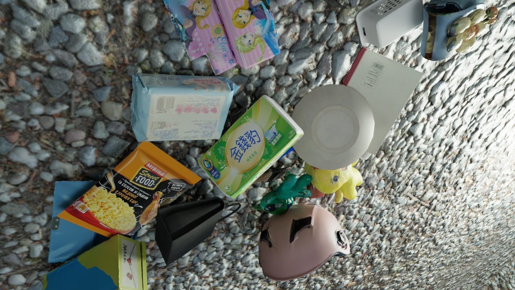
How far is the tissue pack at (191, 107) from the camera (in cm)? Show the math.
Opposite edges: (130, 107), (229, 110)
Actual span across the view ≈ 17.3 cm
Span in pixels = sqrt((229 - 130)^2 + (110 - 107)^2) = 99 px
Focal length ≈ 370 px
Depth = focal length * actual span / span in pixels = 370 * 17.3 / 99 = 64.7 cm
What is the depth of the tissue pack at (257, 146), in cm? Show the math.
Opposite edges: (285, 111), (214, 183)
Actual span across the view ≈ 20.9 cm
Span in pixels = sqrt((285 - 214)^2 + (183 - 111)^2) = 101 px
Depth = focal length * actual span / span in pixels = 370 * 20.9 / 101 = 76.6 cm
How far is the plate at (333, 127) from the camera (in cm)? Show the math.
Opposite edges: (334, 84), (334, 169)
Actual span across the view ≈ 18.4 cm
Span in pixels = 169 - 84 = 85 px
Depth = focal length * actual span / span in pixels = 370 * 18.4 / 85 = 80.1 cm
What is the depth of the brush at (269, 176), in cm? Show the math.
Opposite edges: (256, 180), (290, 169)
Actual span across the view ≈ 8.3 cm
Span in pixels = sqrt((290 - 256)^2 + (180 - 169)^2) = 36 px
Depth = focal length * actual span / span in pixels = 370 * 8.3 / 36 = 85.3 cm
